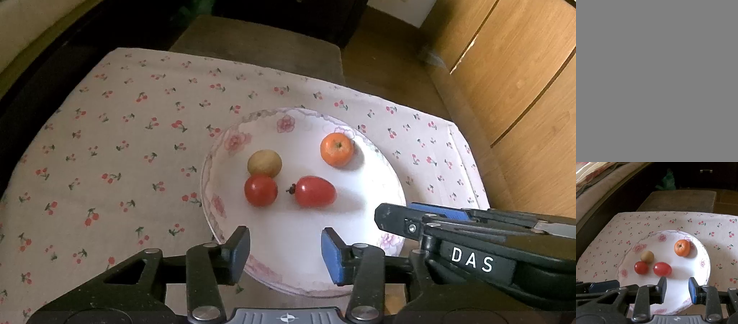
Is the tan round fruit at (647, 257) farther from the camera than the oval red tomato at (662, 268), or is it the other way around? Reply in plain English. -> Comparing how far the tan round fruit at (647, 257) and the oval red tomato at (662, 268) are from the camera, the farther is the tan round fruit.
Is the bed at (583, 183) nearer the camera than the white floral plate at (703, 263) is? Yes or no? -> no
whats closer to the camera the round red tomato at (641, 267) or the dark stool at (679, 200)
Reply in plain English. -> Weighing the round red tomato at (641, 267) against the dark stool at (679, 200) for camera distance, the nearer is the round red tomato.
In this image, is the point at (625, 175) over 300 mm away from the camera? Yes or no? -> yes
Work out how far the bed at (583, 183) is from the oval red tomato at (662, 268). Answer in mm. Reply in plain English. -> From the bed at (583, 183) to the oval red tomato at (662, 268) it is 436 mm.
